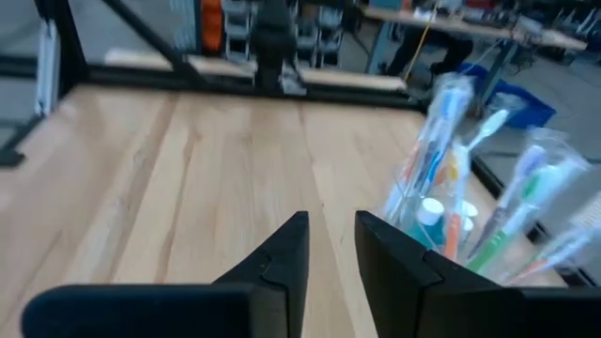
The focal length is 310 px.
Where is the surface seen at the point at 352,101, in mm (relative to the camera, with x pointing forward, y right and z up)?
(681, 114, 154)

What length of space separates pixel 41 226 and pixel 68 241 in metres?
0.039

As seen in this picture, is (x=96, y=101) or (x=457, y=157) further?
(x=96, y=101)

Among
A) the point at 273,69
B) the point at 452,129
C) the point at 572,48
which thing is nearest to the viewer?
the point at 452,129

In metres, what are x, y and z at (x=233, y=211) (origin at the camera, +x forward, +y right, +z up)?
(0.391, -0.089, -0.053)

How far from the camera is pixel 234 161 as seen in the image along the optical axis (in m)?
0.469

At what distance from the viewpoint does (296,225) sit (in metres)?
0.090

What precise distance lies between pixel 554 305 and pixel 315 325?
0.295 m

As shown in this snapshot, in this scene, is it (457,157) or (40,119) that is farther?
(40,119)

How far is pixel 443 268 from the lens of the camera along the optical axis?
0.064m

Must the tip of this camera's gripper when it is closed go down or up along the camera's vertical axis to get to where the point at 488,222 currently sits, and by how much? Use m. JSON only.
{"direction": "down", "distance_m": 0.033}

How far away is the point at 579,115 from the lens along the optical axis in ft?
10.481

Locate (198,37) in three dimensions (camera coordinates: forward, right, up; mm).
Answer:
(2450, -841, 1086)

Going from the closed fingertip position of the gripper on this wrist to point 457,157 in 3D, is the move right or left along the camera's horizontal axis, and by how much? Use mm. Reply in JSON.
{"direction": "right", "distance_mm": 123}

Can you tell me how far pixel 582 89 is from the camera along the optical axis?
3.827 metres

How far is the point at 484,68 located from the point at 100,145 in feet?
10.847

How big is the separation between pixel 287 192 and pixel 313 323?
18.6 cm

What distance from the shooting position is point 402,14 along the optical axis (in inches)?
79.72

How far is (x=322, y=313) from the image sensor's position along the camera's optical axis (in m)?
0.307

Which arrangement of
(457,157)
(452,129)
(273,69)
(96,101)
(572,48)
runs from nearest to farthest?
(457,157) < (452,129) < (96,101) < (273,69) < (572,48)

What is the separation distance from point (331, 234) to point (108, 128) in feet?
1.285

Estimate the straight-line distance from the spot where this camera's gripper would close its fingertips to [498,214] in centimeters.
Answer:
25.6

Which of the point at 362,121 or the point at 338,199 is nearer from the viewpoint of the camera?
the point at 338,199

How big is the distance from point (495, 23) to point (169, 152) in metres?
2.702

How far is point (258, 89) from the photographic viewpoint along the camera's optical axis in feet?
2.086

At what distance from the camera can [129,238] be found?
1.105ft

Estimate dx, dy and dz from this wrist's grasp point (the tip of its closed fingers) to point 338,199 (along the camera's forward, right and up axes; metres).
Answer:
(0.331, 0.042, -0.024)
